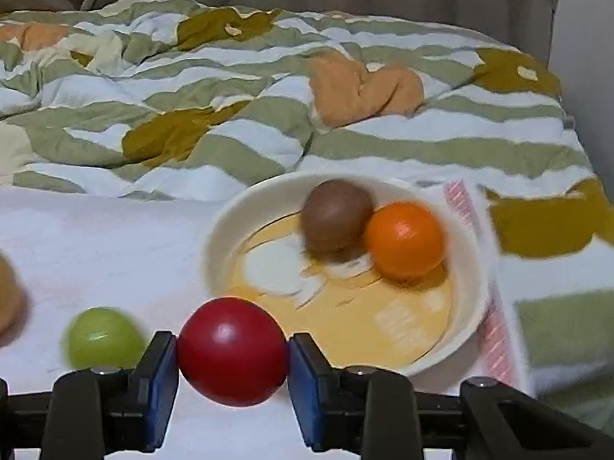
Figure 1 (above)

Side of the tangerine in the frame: right.
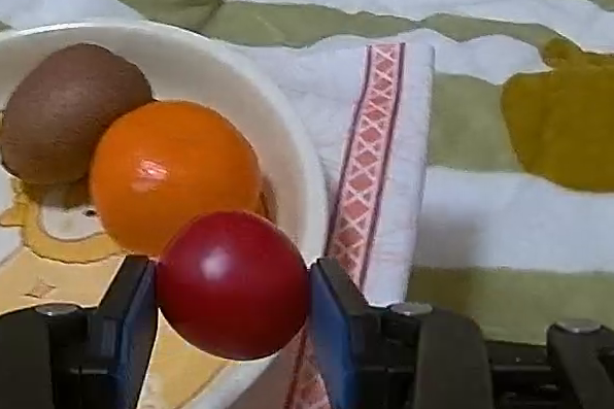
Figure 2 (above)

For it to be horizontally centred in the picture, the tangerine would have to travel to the right.
